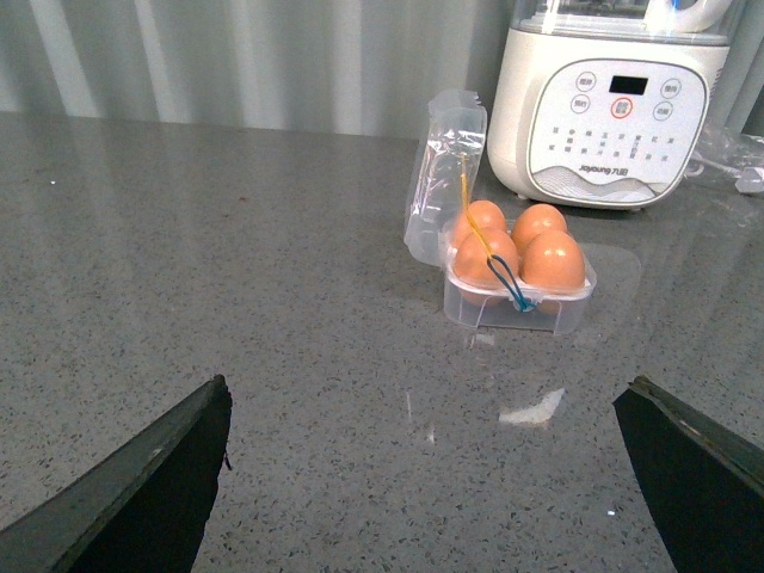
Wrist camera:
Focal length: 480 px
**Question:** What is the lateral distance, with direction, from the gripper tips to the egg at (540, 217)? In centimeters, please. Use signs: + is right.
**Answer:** 10.7

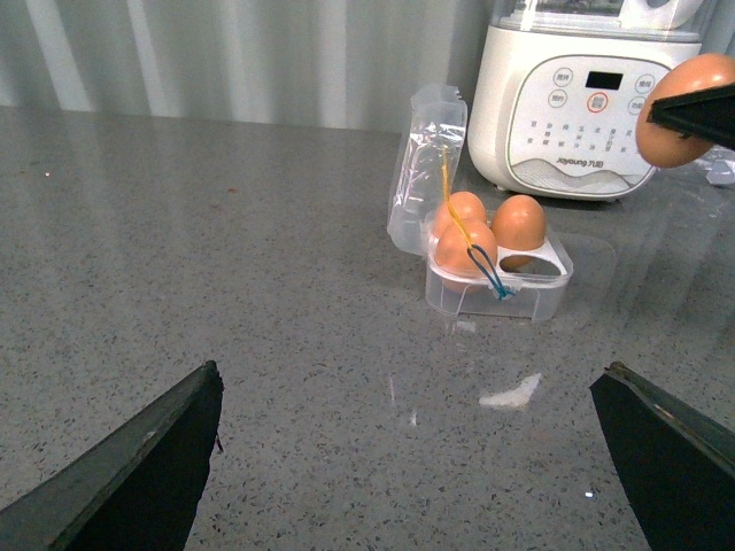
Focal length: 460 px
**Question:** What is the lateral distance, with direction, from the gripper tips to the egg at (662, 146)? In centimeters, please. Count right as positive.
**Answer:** 14.8

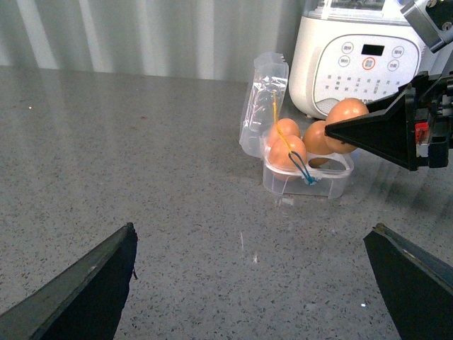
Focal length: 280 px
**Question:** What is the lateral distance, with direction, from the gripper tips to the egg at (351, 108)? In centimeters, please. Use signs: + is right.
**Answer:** 11.7

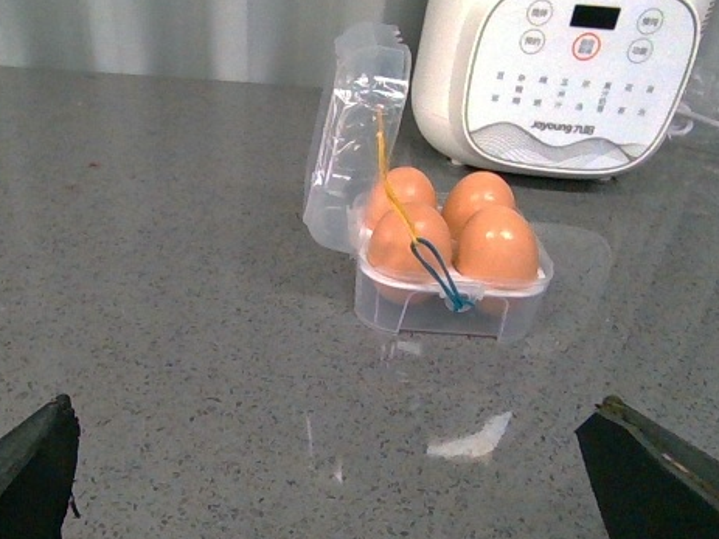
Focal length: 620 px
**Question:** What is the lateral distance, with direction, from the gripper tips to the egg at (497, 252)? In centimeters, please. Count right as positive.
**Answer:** 10.2

